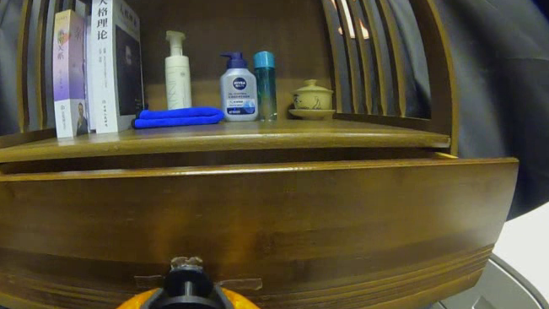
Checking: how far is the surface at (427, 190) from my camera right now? It's about 16.3 cm away.
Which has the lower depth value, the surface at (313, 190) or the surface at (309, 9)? The surface at (313, 190), by the look of it.
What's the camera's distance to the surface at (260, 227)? Roughly 14.3 cm from the viewpoint.
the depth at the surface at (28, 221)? I'd estimate 11.2 cm.
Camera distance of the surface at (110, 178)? About 12.3 cm.
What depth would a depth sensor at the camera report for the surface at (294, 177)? About 14.2 cm.
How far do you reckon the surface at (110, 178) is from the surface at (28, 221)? Roughly 7.0 cm in a straight line.
